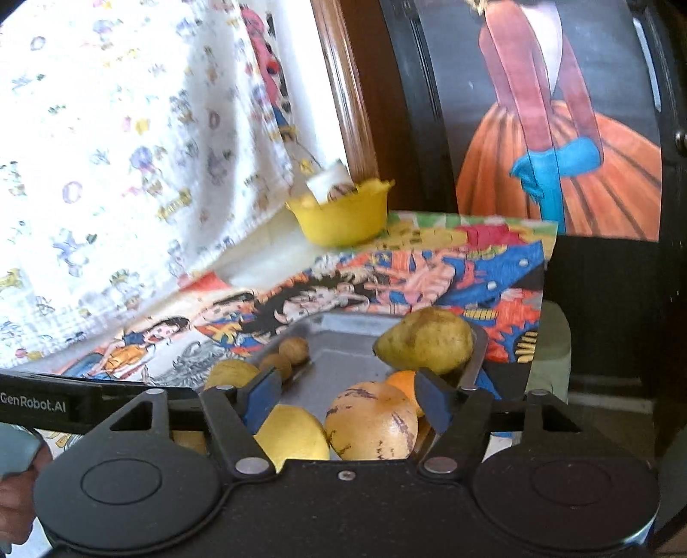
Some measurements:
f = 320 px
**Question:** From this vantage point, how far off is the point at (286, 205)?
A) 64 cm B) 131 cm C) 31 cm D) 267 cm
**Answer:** A) 64 cm

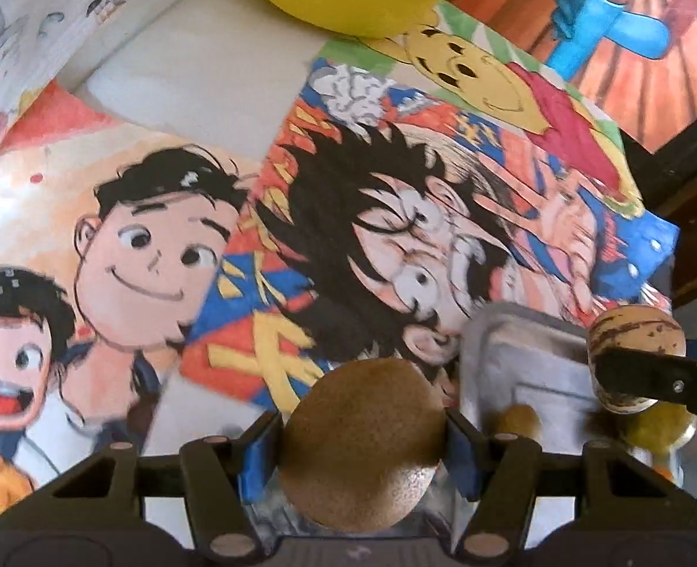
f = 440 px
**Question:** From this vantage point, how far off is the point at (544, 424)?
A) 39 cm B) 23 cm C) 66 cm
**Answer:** B) 23 cm

